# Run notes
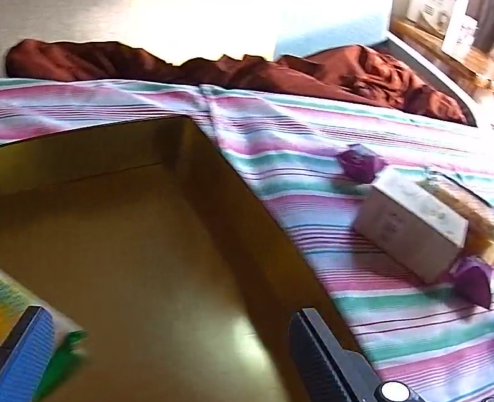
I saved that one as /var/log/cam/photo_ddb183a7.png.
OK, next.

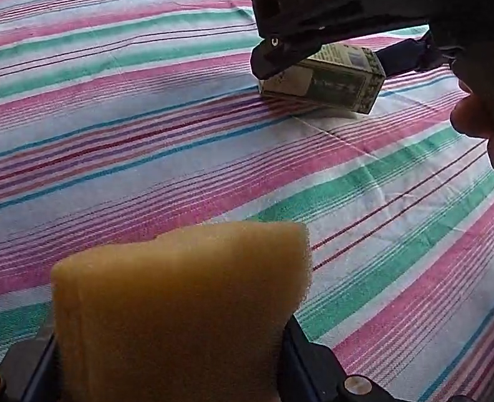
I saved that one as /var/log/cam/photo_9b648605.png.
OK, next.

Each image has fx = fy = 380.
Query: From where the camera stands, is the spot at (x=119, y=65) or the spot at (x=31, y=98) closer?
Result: The spot at (x=31, y=98)
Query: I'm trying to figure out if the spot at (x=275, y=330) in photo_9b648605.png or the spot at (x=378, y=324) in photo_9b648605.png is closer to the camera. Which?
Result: The spot at (x=275, y=330) in photo_9b648605.png
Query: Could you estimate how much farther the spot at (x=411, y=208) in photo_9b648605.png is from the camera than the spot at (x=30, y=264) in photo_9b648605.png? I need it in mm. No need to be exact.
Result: 69 mm
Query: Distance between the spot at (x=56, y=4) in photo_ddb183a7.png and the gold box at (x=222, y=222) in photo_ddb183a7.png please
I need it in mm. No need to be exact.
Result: 822 mm
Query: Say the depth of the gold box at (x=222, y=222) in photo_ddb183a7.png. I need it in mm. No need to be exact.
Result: 313 mm
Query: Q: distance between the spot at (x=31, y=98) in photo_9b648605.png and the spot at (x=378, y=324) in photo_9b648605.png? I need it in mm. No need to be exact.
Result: 197 mm
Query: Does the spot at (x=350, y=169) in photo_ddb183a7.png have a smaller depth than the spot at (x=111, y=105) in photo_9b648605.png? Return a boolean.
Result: False
